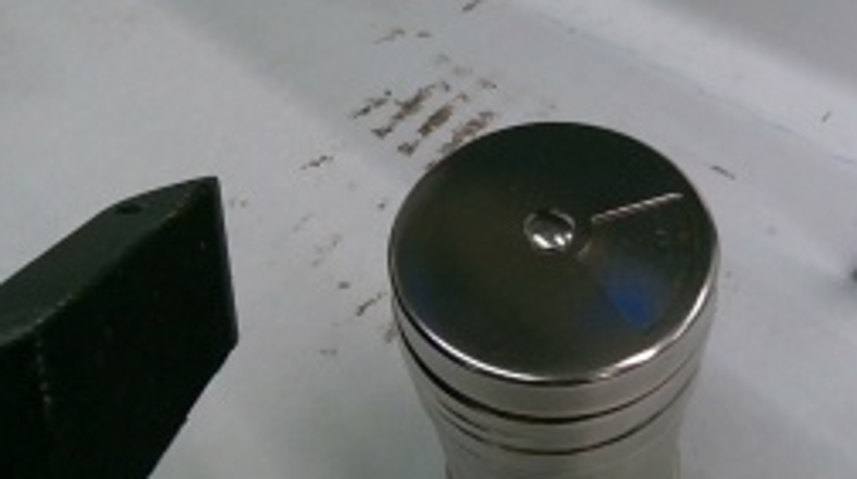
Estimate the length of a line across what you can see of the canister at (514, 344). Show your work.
True size: about 3.5 cm
Endpoints: (402, 344), (705, 344)
Size in the image = 705 - 402 = 303 px
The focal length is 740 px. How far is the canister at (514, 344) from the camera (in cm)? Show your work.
Depth = focal length * true size / size in the image = 740 * 3.5 / 303 = 8.5 cm
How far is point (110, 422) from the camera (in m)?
0.067
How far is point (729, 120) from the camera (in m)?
0.216
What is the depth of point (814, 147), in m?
0.206
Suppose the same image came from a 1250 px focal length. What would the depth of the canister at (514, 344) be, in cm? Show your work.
Depth = focal length * true size / size in the image = 1250 * 3.5 / 303 = 14.4 cm
